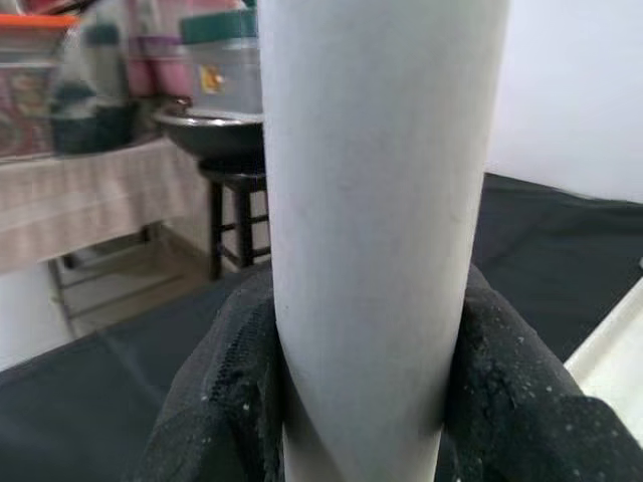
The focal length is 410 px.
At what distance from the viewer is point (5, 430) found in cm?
27.2

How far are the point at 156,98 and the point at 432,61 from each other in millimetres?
940

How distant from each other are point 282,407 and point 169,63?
37.48 inches

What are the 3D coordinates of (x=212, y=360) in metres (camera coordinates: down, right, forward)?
(0.020, -0.017, 0.064)

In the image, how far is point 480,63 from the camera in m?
0.053

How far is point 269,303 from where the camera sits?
0.073 metres

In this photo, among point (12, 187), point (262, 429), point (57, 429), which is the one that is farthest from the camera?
point (12, 187)

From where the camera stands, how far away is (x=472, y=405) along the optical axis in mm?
65

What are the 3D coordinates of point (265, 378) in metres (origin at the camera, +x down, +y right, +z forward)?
(0.022, -0.009, 0.063)

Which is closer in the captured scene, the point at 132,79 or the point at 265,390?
the point at 265,390

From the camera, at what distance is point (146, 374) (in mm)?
310

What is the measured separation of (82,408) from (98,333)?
8.1cm

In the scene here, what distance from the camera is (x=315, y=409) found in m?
0.067

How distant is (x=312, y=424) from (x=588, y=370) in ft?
0.864

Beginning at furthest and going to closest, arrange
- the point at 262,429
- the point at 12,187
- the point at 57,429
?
the point at 12,187 > the point at 57,429 > the point at 262,429

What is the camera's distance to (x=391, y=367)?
6.1 cm

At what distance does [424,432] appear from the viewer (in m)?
0.071

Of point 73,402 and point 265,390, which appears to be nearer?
point 265,390

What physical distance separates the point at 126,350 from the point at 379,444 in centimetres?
32.1

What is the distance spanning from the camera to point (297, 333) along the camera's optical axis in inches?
2.50

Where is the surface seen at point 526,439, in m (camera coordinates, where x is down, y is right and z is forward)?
(0.027, 0.027, 0.055)

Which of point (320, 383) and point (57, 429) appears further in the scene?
point (57, 429)
